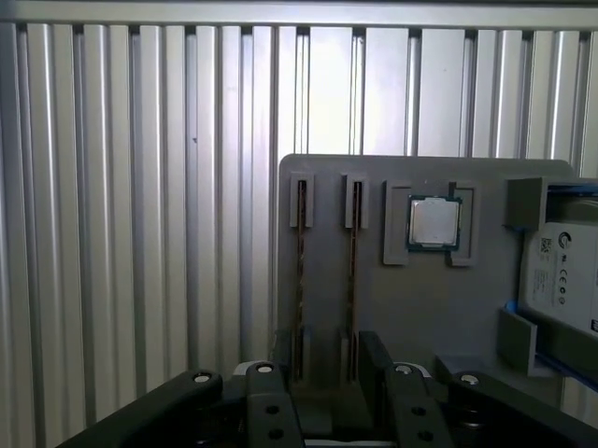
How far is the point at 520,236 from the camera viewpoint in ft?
0.850

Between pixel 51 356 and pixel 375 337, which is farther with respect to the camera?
pixel 51 356

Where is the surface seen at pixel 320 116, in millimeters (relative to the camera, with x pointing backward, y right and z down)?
(-260, 15, -79)

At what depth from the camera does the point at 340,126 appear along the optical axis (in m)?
0.260

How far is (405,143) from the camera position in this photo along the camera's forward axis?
0.261 m

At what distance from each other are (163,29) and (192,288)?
0.186 metres

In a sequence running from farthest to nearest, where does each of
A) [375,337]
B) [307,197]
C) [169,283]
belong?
[169,283]
[307,197]
[375,337]

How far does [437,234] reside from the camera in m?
0.248

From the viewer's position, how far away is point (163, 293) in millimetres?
271

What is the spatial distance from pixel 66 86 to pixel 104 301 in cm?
15.7

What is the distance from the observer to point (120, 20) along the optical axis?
0.256 m

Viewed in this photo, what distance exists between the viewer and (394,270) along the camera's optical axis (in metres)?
0.261

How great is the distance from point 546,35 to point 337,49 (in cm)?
14.6

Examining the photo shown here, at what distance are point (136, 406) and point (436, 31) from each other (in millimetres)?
281

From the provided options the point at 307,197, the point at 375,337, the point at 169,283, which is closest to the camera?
the point at 375,337

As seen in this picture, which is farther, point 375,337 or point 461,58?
point 461,58

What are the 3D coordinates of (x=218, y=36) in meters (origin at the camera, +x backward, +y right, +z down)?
(-0.258, -0.057, -0.135)

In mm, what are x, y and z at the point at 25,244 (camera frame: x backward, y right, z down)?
(-269, -202, 12)

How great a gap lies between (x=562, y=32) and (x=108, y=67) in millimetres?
319

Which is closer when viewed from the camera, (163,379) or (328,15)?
(328,15)

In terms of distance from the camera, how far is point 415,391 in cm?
9.6

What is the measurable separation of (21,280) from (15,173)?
7.9 cm

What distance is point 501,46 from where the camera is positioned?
0.256 m
